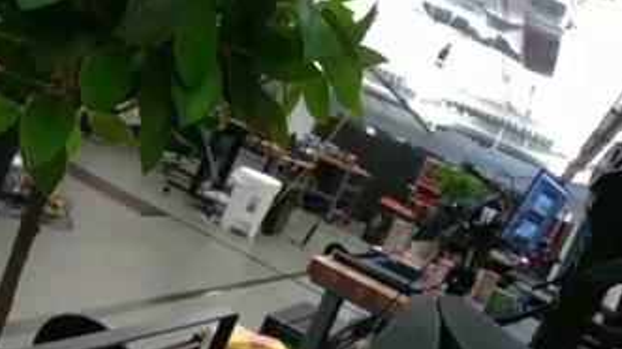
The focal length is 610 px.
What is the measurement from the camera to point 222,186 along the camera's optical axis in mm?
6244

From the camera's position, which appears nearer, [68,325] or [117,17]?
[117,17]

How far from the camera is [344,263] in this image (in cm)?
195.0

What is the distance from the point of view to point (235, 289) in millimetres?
4159

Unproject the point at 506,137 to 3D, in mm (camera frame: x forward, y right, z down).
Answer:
(4878, 1607, -302)

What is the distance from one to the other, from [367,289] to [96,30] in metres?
1.59

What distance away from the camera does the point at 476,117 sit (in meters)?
4.96

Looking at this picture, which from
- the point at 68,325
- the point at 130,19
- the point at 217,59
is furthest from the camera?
the point at 68,325

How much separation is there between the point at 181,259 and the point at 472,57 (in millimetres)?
2769

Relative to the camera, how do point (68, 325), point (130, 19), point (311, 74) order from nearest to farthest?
1. point (130, 19)
2. point (311, 74)
3. point (68, 325)

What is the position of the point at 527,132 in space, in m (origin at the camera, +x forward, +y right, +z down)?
(4.814, 1.759, -0.346)

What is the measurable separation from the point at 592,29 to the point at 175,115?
464.4cm

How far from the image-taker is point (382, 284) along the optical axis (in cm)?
184.7

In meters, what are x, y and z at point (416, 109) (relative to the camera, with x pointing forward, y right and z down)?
(5.162, 0.903, -0.547)

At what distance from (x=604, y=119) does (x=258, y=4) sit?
4734mm

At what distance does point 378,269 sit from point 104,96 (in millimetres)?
1803

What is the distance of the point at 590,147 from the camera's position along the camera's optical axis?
4.52 m

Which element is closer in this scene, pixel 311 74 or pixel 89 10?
pixel 89 10

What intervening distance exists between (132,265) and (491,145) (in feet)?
9.55

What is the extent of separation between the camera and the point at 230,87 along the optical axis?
11.43 inches

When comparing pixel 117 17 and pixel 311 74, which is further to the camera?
pixel 311 74

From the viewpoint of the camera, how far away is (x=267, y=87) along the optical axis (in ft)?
1.02

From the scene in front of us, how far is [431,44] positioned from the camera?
5.05 m
